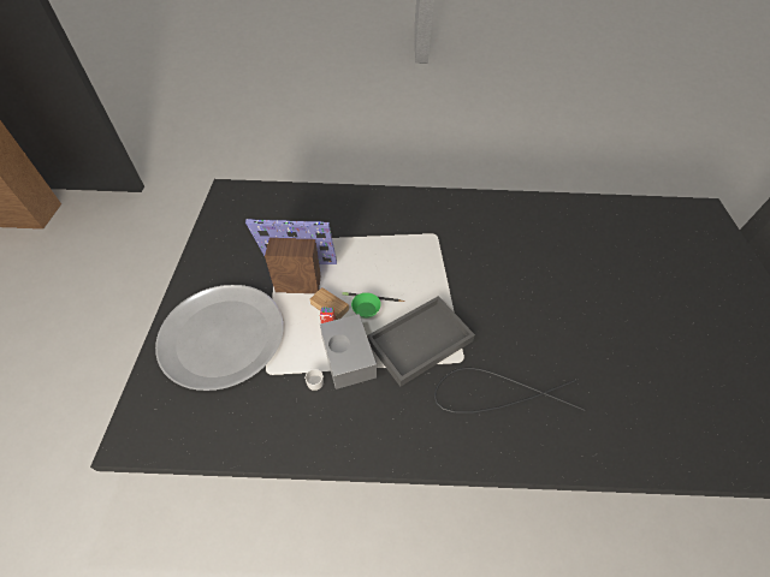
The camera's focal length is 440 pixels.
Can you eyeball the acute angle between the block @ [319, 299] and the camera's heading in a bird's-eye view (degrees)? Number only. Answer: 55
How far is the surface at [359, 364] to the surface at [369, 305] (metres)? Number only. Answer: 0.186
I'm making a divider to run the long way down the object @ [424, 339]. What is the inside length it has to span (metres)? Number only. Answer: 0.176
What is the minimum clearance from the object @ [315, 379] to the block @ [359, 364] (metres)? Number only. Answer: 0.018
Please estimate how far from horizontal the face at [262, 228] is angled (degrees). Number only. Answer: 75
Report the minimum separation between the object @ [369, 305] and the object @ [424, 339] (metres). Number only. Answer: 0.036
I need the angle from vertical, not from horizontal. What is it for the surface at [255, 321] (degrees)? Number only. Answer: 90
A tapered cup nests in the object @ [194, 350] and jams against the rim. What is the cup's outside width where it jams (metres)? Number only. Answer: 0.252
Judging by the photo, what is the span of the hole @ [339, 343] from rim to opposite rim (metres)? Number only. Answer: 0.042
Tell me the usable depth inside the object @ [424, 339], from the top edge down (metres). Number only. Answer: 0.019
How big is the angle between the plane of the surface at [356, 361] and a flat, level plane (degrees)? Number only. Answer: 0
